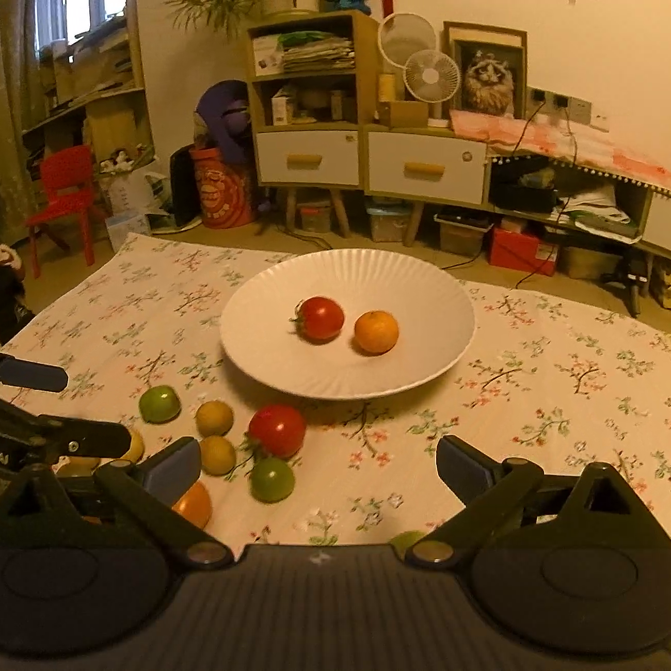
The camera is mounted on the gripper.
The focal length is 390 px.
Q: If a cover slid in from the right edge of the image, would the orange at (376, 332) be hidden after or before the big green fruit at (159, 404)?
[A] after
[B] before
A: B
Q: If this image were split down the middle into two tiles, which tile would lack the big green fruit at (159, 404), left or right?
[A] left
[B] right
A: B
